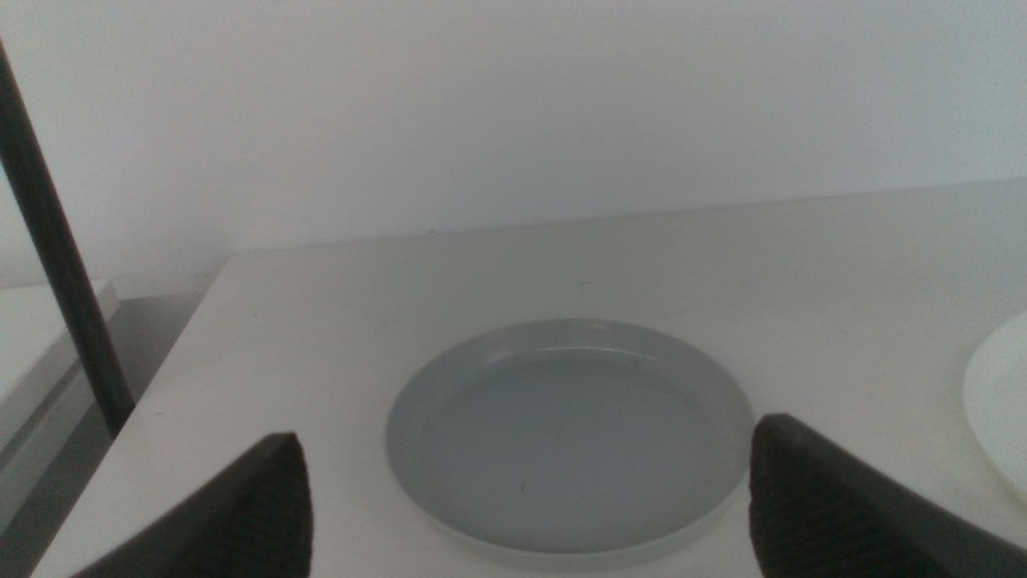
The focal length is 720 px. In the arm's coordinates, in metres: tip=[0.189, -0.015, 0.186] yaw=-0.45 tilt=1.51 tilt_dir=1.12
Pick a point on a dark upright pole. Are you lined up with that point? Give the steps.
Dark upright pole: at (58, 241)
Going straight down, the gripper lands: below the picture
Offset right in the picture: about -0.250 m
Offset up in the picture: about 0.277 m
Picture right, in the arm's axes = (cos(yaw), sin(yaw)) = (cos(-0.45), sin(-0.45)) = (0.900, -0.435)
Picture up, in the arm's axes = (-sin(yaw), cos(yaw)) = (0.435, 0.900)
Move = offset right * picture right + offset up * picture up = -0.250 * (0.900, -0.435) + 0.277 * (0.435, 0.900) = (-0.105, 0.358) m
New position = tip + move = (0.189, -0.015) + (-0.105, 0.358) = (0.084, 0.343) m
Length of the move = sqrt((-0.105)^2 + 0.358^2) = 0.373 m
Lined up (within 0.02 m)? 0.373 >= 0.02, so no
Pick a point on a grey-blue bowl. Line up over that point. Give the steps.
Grey-blue bowl: at (572, 434)
Going straight down, the gripper lands: below the picture
Offset right in the picture: about 0.021 m
Offset up in the picture: about 0.221 m
Picture right, in the arm's axes = (cos(yaw), sin(yaw)) = (cos(-0.45), sin(-0.45)) = (0.900, -0.435)
Picture up, in the arm's axes = (-sin(yaw), cos(yaw)) = (0.435, 0.900)
Move = offset right * picture right + offset up * picture up = 0.021 * (0.900, -0.435) + 0.221 * (0.435, 0.900) = (0.115, 0.190) m
New position = tip + move = (0.189, -0.015) + (0.115, 0.190) = (0.304, 0.175) m
Length of the move = sqrt(0.115^2 + 0.190^2) = 0.222 m
Lined up already (within 0.02 m)? 0.222 >= 0.02, so no
